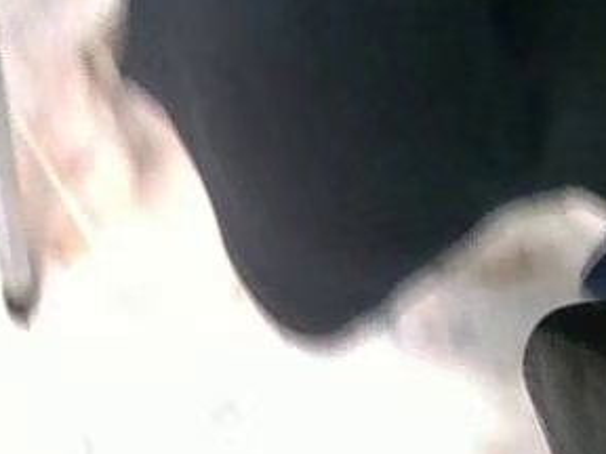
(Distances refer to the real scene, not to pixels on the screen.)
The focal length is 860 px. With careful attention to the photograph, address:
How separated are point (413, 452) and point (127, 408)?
0.225 metres

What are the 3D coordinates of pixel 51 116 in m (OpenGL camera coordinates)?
(-0.224, 0.099, -0.749)

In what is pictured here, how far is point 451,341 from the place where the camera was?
647 millimetres

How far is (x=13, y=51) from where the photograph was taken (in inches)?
30.48

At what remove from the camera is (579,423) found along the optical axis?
9.2cm

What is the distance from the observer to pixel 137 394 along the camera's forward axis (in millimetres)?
669

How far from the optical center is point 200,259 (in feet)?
2.274

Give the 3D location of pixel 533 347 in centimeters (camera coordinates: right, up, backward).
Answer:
(2.7, -1.5, -10.4)

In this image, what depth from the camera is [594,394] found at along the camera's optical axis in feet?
0.292

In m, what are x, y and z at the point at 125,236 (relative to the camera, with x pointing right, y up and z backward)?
(-0.149, -0.008, -0.708)

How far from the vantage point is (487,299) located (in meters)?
0.652

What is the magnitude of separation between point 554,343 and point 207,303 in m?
0.595

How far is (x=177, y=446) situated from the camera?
0.653m

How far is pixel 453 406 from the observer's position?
63.3 cm
